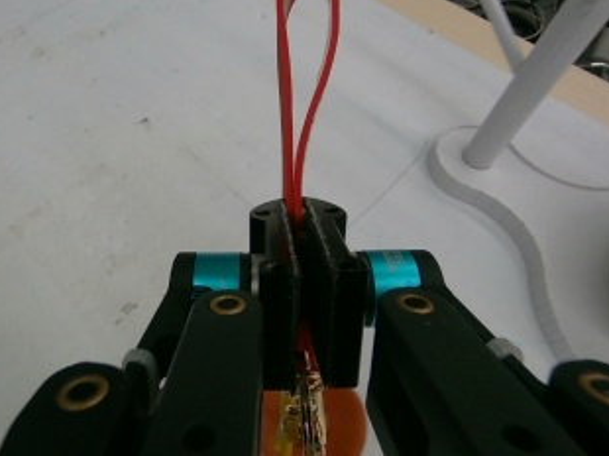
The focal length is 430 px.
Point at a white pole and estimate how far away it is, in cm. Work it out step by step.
Position in the image: (529, 81)
Edge pixels: (529, 57), (556, 79)
Size in pixels = sqrt((556 - 529)^2 + (79 - 57)^2) = 35 px
True size ≈ 1.8 cm
Depth = focal length * true size / size in pixels = 430 * 1.8 / 35 = 22.1 cm
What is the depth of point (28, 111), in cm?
32.8
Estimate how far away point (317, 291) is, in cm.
8.6
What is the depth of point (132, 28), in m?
0.38
